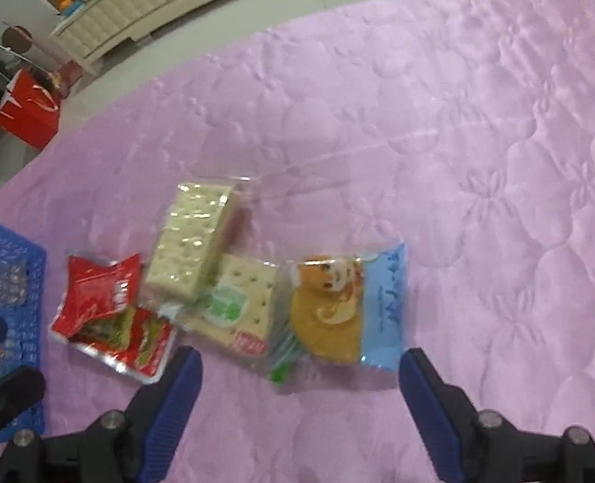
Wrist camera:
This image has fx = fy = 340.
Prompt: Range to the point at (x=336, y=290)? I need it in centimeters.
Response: 16.3

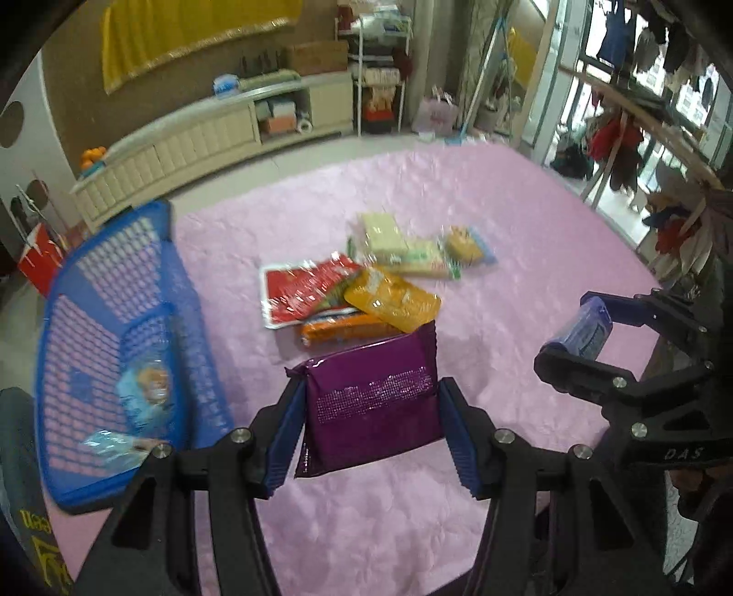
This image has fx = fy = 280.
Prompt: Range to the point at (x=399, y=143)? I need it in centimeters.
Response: 148.2

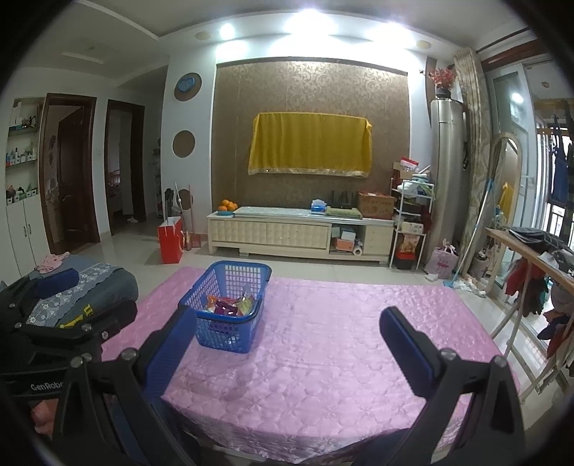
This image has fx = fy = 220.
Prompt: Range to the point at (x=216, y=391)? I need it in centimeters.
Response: 35.2

